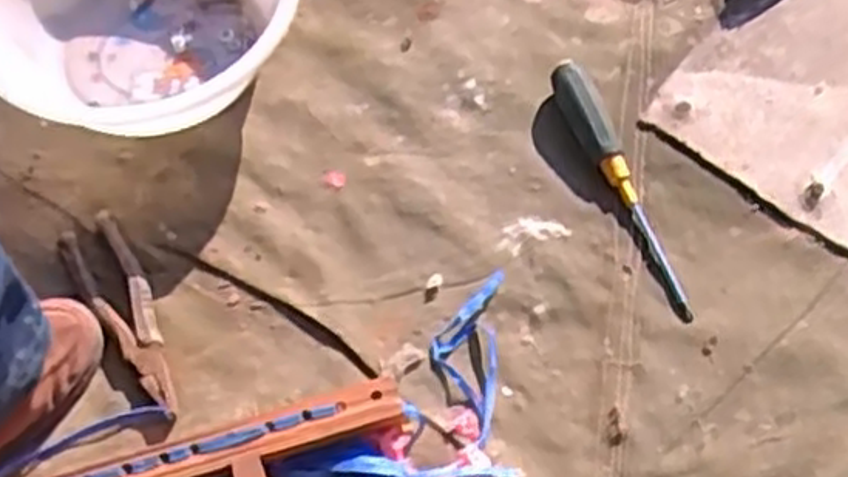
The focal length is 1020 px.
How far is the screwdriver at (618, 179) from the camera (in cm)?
76.6
